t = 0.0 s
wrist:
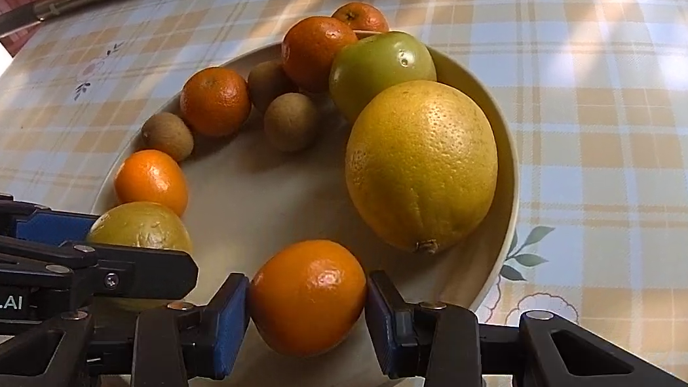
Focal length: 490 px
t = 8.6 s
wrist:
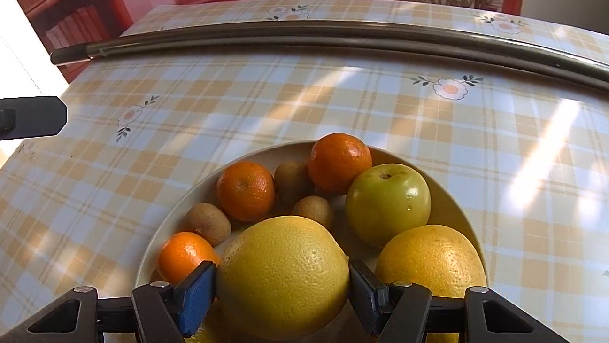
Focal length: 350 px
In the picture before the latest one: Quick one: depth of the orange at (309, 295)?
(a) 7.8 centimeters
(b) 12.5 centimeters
(b) 12.5 centimeters
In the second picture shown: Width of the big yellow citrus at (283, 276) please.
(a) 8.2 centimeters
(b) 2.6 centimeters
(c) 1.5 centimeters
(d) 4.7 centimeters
(d) 4.7 centimeters
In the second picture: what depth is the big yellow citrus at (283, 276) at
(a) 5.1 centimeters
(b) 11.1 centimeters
(b) 11.1 centimeters
